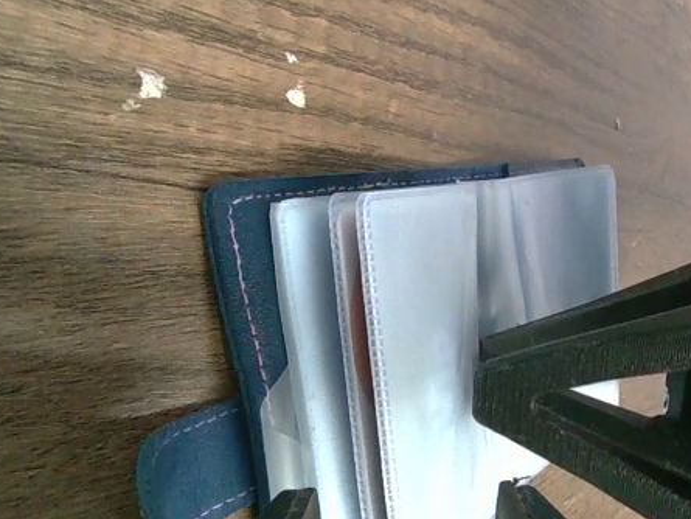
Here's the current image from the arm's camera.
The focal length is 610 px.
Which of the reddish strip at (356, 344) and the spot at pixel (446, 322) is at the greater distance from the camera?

The spot at pixel (446, 322), by depth.

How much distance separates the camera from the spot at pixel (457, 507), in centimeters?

Around 14.6 cm.

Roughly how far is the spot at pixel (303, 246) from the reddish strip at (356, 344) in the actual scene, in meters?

roughly 0.022 m

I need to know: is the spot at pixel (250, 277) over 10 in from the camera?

no

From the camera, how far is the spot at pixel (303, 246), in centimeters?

12.1 cm from the camera.

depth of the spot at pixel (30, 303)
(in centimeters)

I'd say 9.4 cm.

